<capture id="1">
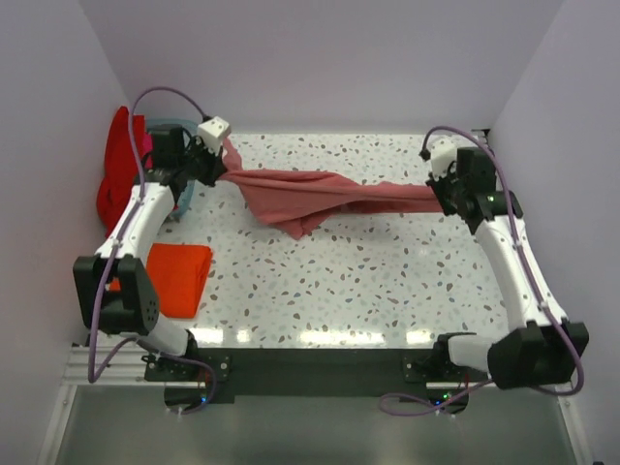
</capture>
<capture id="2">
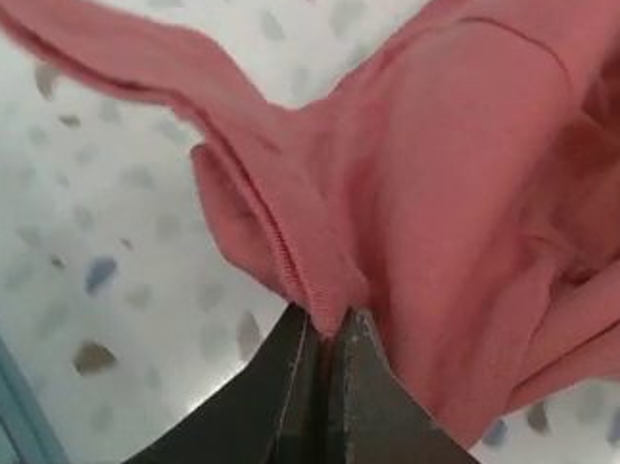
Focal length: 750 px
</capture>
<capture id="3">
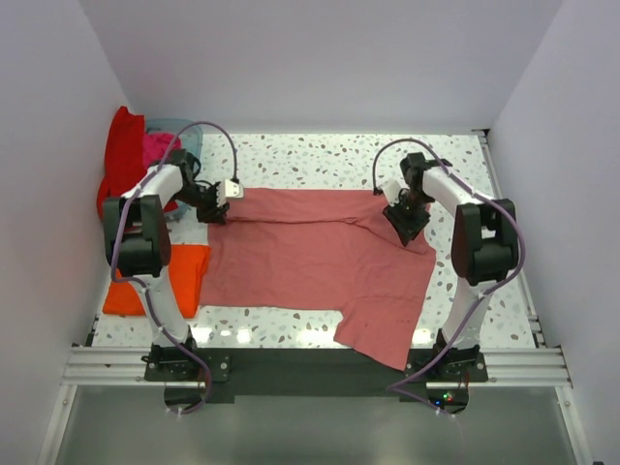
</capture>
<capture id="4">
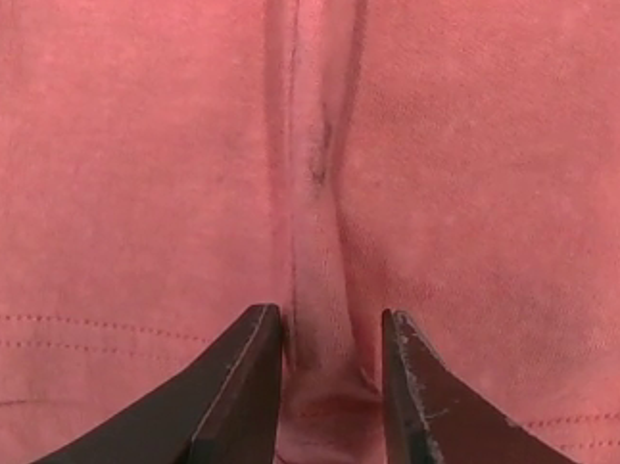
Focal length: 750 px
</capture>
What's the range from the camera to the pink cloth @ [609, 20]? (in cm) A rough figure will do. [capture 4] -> 15 cm
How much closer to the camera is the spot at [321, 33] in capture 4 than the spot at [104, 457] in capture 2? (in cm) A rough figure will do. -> 19 cm
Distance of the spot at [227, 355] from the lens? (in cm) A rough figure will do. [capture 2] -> 34 cm
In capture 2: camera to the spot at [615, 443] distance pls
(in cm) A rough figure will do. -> 32 cm
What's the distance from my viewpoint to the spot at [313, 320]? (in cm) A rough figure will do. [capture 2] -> 13 cm
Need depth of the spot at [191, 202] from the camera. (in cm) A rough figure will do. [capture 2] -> 36 cm
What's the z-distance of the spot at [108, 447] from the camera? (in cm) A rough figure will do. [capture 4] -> 8 cm
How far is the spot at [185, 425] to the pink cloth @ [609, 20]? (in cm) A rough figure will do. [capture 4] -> 12 cm
